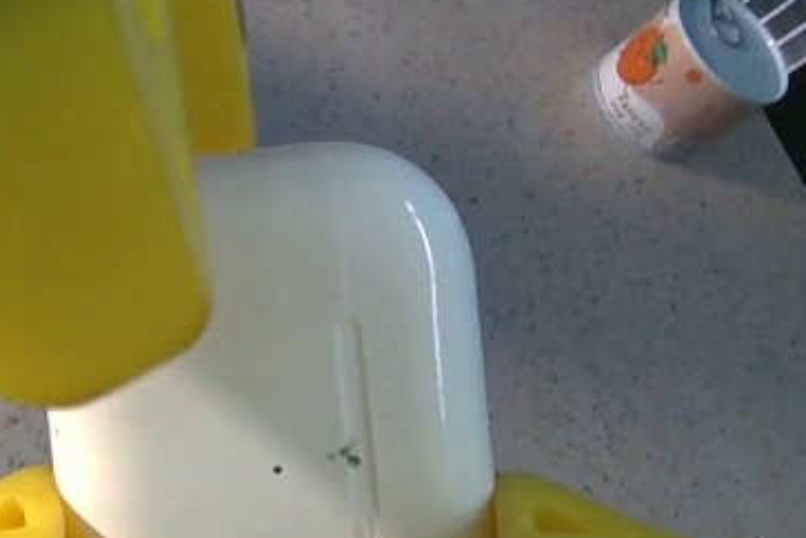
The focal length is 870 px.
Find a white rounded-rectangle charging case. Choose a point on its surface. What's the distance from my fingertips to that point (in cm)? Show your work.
Where the fingertips would meet: pixel (289, 530), depth: about 9.3 cm
White rounded-rectangle charging case: pixel (280, 536), depth: about 7.7 cm
Ahead = object depth - fingertip depth = 7.7 - 9.3 = -1.6 cm
Right of the fingertips: about -0.1 cm
Down from the fingertips: about -0.5 cm
Straight-line distance = sqrt(ahead^2 + right^2 + down^2) = sqrt((-1.6)^2 + (-0.1)^2 + (-0.5)^2) = 1.7 cm
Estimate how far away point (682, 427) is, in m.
0.393
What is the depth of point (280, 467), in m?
0.079
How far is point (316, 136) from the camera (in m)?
0.383
